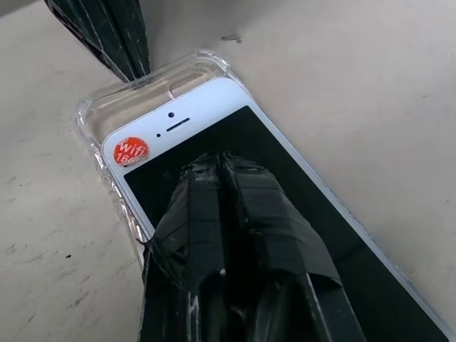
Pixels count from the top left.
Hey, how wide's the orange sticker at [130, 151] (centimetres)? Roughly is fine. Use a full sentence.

The orange sticker at [130, 151] measures 1 centimetre across.

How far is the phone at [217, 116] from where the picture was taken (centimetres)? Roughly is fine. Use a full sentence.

From the lens, the phone at [217, 116] is about 12 centimetres away.

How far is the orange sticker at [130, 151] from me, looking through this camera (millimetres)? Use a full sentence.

From the lens, the orange sticker at [130, 151] is about 113 millimetres away.

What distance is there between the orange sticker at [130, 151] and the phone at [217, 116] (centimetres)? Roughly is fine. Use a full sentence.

The orange sticker at [130, 151] and the phone at [217, 116] are 3 centimetres apart.

